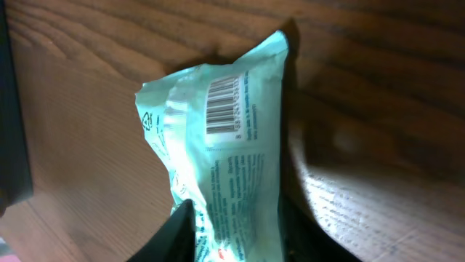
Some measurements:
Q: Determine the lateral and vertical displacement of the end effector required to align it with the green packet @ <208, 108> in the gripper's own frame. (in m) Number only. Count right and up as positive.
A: (-0.008, 0.040)
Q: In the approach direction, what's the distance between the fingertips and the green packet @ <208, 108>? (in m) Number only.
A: 0.016
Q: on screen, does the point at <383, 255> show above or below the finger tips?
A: below
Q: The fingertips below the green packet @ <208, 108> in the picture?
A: yes
